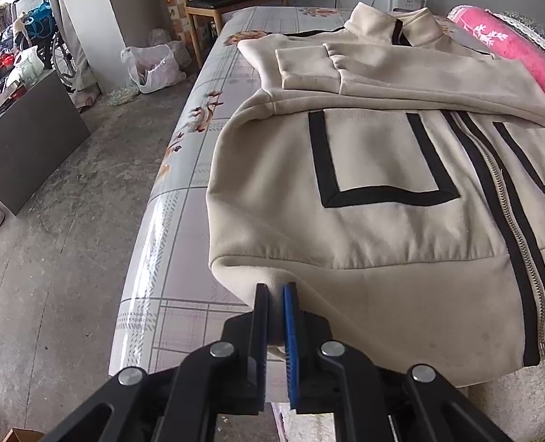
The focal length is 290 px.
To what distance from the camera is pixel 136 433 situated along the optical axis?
0.164 feet

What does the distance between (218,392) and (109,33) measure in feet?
5.613

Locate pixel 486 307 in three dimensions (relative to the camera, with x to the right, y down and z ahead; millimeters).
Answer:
(146, 59, 153)

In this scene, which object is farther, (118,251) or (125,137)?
(125,137)

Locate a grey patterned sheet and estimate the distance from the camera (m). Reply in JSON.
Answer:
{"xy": [181, 189], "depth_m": 0.242}

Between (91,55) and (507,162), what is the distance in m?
1.830

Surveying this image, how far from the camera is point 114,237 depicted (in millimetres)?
824

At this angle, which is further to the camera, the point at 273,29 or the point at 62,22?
the point at 62,22

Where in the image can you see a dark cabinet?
(24, 142)

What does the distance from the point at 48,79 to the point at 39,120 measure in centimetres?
18.0

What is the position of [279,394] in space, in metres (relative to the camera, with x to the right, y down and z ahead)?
(0.004, 0.097, 0.142)

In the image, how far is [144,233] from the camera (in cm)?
22.7

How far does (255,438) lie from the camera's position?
498 millimetres

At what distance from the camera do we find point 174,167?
26.3 centimetres

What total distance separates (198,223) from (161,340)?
0.092 meters

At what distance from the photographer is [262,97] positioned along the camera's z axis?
0.277 metres

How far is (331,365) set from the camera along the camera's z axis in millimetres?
73

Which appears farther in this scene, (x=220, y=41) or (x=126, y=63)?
(x=126, y=63)

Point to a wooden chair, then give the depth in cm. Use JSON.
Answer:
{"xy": [223, 0], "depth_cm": 96.6}

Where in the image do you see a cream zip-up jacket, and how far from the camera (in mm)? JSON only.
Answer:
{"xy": [404, 208], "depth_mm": 199}

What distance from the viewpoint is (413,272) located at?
0.567 ft
